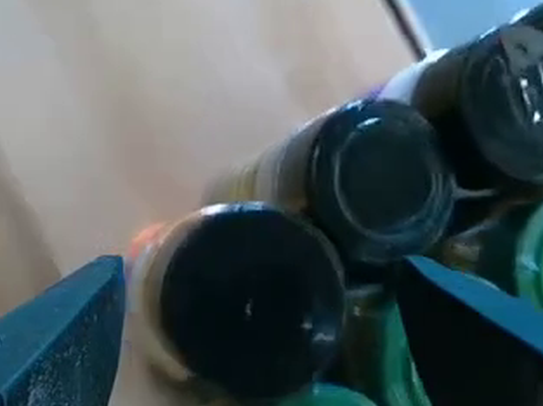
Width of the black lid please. 4.2cm
